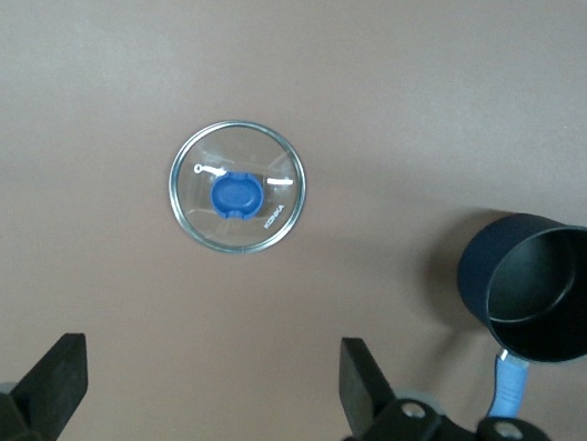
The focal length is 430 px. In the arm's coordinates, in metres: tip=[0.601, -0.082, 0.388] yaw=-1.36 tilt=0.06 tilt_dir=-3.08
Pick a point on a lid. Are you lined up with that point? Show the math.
Lid: pixel (239, 188)
Where the gripper would land: (234, 208)
Error right in the picture ≈ 0.006 m
Error up in the picture ≈ 0.023 m
Picture right, in the arm's axes = (cos(yaw), sin(yaw)) = (cos(-1.36), sin(-1.36)) = (0.209, -0.978)
Picture up, in the arm's axes = (-sin(yaw), cos(yaw)) = (0.978, 0.209)
Move = error right × picture right + error up × picture up = 0.006 × (0.209, -0.978) + 0.023 × (0.978, 0.209) = (0.024, -0.001) m
Target = tip + move = (0.601, -0.082) + (0.024, -0.001) = (0.625, -0.083) m
Length of the move = √(0.024² + (-0.001)²) = 0.024 m
Lined up (within 0.02 m)? 0.024 ≥ 0.02, so no
